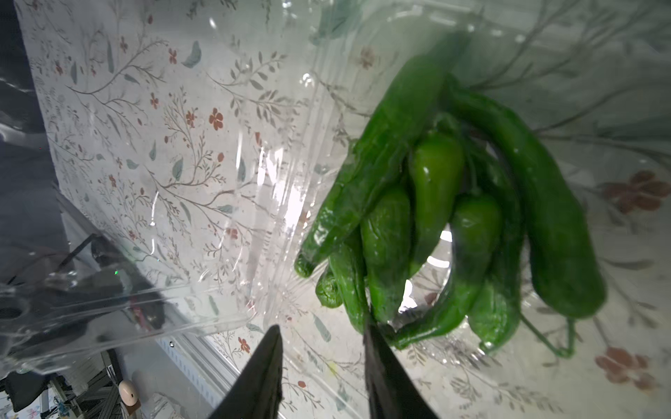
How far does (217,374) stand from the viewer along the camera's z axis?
32.3 cm

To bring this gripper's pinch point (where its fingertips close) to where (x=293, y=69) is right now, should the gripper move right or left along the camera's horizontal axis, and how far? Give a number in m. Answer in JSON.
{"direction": "left", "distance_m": 0.021}

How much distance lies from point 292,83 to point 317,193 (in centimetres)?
6.9

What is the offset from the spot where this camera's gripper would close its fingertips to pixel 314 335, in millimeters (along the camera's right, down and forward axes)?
(-10, 55, 110)

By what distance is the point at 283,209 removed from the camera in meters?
0.184

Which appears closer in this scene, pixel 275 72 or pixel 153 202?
pixel 275 72

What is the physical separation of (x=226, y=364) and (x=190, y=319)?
0.250 feet

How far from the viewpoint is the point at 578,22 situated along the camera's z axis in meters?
0.087

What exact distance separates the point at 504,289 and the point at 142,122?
335 mm

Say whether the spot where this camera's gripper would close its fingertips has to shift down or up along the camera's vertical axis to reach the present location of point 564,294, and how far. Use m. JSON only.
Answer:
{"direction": "up", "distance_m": 0.023}

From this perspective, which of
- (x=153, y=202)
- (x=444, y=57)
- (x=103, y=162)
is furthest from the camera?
(x=103, y=162)

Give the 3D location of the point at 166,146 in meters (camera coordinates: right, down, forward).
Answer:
(-0.164, -0.057, 0.243)

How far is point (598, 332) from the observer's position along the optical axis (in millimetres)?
107

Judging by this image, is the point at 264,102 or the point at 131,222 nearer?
the point at 264,102

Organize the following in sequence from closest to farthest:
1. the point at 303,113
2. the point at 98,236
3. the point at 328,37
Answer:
the point at 328,37
the point at 303,113
the point at 98,236

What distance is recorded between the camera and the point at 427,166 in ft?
0.266

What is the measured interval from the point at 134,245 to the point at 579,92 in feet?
1.580

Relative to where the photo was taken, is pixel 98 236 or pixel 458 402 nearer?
pixel 458 402

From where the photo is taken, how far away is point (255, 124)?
0.176m

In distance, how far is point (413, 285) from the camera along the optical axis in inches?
5.76

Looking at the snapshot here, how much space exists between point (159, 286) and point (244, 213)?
9.74 inches

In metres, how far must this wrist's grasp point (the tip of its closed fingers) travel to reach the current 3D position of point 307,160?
0.105

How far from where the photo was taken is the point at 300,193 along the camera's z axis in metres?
0.173

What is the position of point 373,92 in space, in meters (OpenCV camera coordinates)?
(0.026, -0.058, 0.129)

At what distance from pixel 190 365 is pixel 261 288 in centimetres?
25.2

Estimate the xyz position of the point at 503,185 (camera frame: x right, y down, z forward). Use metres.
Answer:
(0.066, -0.007, 0.086)

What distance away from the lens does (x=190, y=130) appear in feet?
0.713
